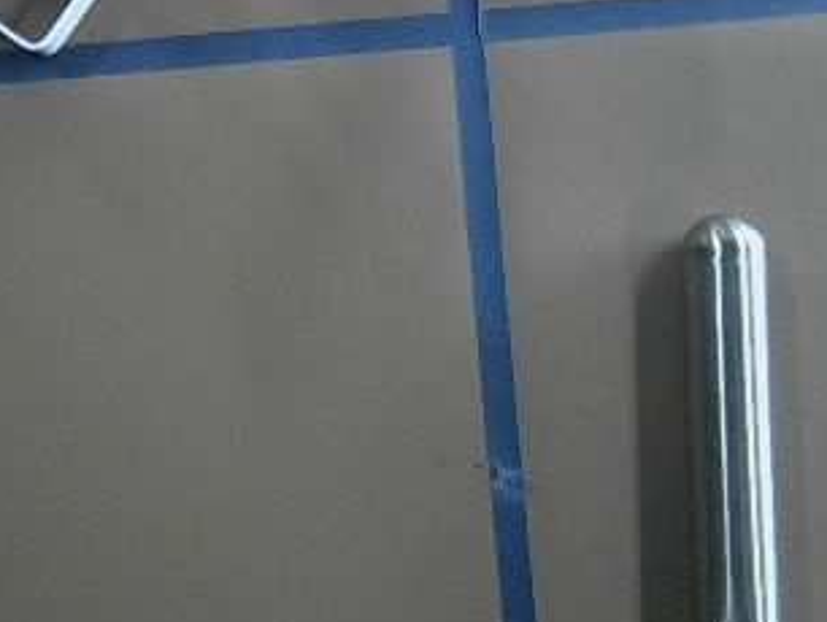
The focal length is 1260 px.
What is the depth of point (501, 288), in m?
0.369
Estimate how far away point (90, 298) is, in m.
0.365
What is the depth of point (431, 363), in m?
0.369
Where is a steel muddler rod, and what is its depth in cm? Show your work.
Pixel: (731, 536)
Edges: (695, 537), (776, 536)
Size in the image = √((776 − 695)² + (537 − 536)²) = 81 px
Actual size ≈ 2.2 cm
Depth = focal length × actual size / size in the image = 1260 × 2.2 / 81 = 34.2 cm
